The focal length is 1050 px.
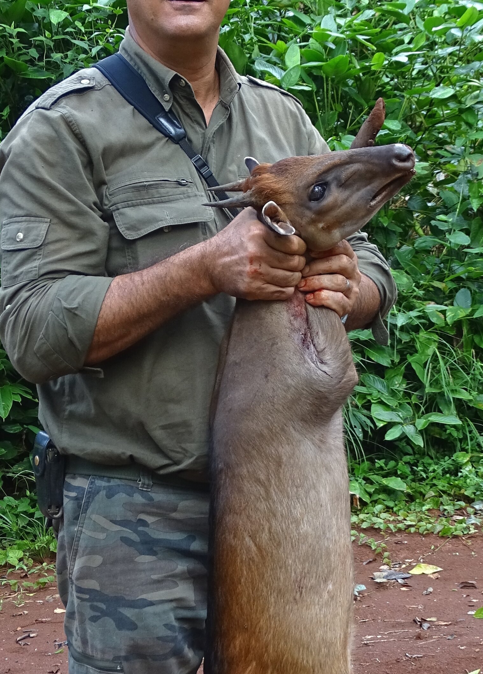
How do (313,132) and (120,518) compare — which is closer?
(120,518)

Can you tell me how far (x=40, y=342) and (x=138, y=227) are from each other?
1.20ft

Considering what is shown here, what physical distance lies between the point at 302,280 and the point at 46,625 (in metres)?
3.58

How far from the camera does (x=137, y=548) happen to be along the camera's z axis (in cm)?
239

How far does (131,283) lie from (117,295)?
0.04 m

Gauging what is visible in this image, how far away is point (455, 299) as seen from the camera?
698 centimetres

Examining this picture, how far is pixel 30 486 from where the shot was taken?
260 inches

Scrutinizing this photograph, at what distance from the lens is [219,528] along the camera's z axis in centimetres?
237

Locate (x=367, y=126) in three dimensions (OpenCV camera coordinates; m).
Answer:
(0.30, -0.50, 2.54)

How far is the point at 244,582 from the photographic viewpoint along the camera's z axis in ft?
7.76

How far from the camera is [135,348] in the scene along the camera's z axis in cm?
241

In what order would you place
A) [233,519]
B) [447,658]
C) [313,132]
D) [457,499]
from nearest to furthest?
1. [233,519]
2. [313,132]
3. [447,658]
4. [457,499]

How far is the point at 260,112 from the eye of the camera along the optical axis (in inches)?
110

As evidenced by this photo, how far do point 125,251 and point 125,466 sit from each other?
19.6 inches

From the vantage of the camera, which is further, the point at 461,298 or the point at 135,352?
the point at 461,298

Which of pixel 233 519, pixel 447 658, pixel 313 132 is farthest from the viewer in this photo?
pixel 447 658

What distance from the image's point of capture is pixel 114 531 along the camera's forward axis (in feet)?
7.83

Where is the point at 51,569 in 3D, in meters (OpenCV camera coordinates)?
(-1.10, 1.35, 6.03)

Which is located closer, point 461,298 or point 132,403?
point 132,403

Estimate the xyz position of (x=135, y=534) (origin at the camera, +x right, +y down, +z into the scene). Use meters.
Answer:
(-0.24, 0.45, 2.40)

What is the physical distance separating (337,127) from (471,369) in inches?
72.3

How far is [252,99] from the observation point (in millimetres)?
2788

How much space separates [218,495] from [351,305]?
1.86ft
